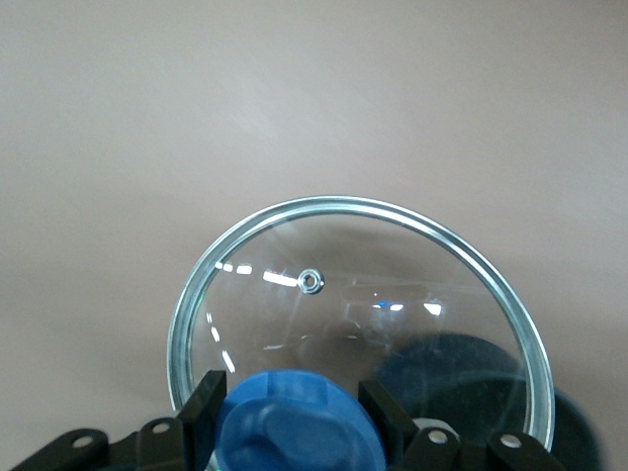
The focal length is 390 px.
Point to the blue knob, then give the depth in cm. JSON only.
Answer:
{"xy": [299, 426], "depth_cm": 13.4}

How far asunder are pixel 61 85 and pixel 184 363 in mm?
243

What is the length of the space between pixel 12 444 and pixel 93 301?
158mm

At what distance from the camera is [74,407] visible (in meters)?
0.345

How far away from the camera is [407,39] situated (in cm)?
29.3

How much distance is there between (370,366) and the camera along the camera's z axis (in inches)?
12.53

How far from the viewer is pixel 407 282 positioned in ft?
1.046

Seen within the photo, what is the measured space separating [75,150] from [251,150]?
5.48 inches

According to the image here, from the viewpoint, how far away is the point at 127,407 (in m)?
0.344

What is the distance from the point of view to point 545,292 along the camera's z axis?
322mm

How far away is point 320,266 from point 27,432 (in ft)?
0.991

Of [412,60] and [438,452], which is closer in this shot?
[438,452]

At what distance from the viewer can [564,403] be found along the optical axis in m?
0.329

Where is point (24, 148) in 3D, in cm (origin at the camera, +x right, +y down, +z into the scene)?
(-22.8, -6.9, 31.1)

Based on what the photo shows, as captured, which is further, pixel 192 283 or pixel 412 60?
pixel 412 60

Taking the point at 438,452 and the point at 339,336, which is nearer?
the point at 438,452

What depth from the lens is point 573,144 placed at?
0.303 m

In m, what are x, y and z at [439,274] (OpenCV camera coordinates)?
(0.102, 0.032, 0.318)
